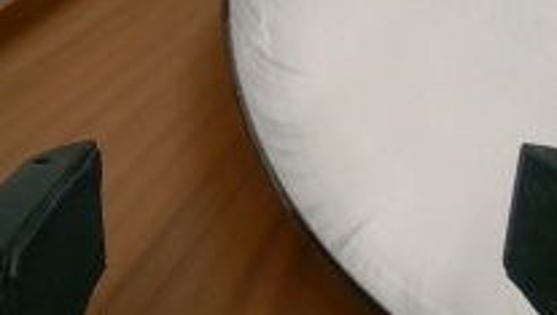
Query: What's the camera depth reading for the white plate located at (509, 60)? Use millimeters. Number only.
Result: 192
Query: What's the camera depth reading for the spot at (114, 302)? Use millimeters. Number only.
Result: 134
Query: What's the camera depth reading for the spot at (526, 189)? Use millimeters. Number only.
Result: 100
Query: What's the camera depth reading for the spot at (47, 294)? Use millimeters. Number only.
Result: 76
